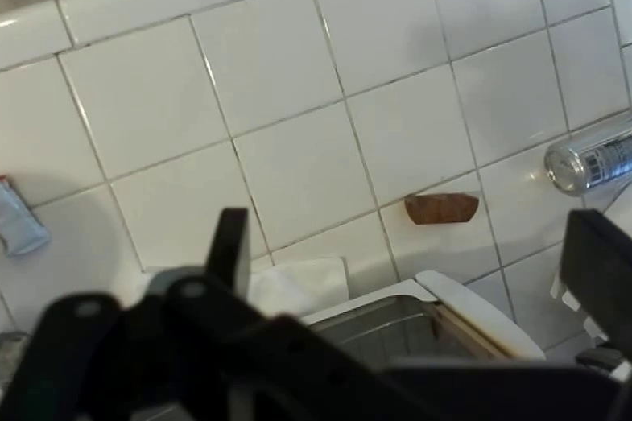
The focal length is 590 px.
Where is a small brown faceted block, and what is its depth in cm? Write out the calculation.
Position in the image: (442, 208)
Opposite edges: (406, 210), (478, 207)
Apparent span = √((478 − 406)² + (210 − 207)²) = 72 px
Physical span ≈ 7.1 cm
Depth = focal length × physical span / apparent span = 590 × 7.1 / 72 = 58.2 cm
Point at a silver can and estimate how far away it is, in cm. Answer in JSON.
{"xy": [628, 142], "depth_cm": 56.6}
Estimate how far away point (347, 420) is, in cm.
7.5
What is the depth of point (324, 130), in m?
0.544
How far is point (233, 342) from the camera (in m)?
0.092
